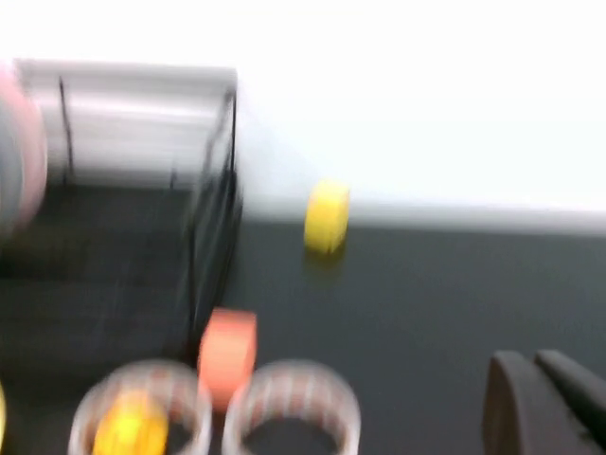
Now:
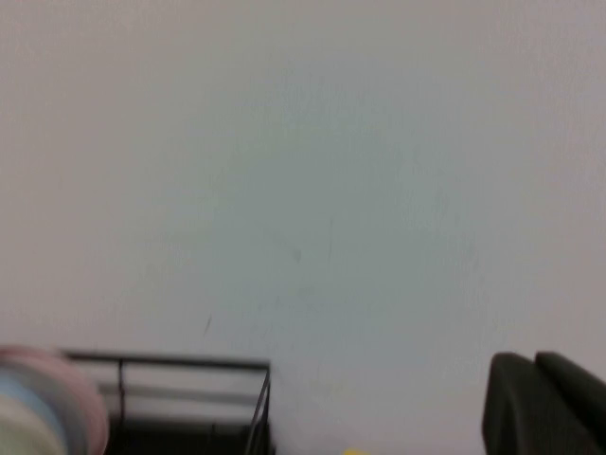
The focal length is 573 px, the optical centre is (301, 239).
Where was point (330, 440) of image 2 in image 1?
[305, 173]
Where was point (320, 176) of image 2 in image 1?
out of view
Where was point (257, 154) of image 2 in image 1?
out of view
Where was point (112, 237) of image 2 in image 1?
out of view
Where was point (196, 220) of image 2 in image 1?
out of view
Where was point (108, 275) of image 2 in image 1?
out of view
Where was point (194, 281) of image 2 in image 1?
out of view
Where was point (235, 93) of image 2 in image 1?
out of view
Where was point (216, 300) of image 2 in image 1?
out of view
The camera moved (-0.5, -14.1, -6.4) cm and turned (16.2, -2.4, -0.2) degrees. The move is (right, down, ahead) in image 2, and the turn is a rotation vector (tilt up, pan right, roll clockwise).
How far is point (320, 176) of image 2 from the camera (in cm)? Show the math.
Same point in image 1: out of view, so can't triangulate
Estimated depth ~ 61.0 cm
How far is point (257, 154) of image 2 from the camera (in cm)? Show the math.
Same point in image 1: out of view, so can't triangulate
Estimated depth ~ 60.6 cm
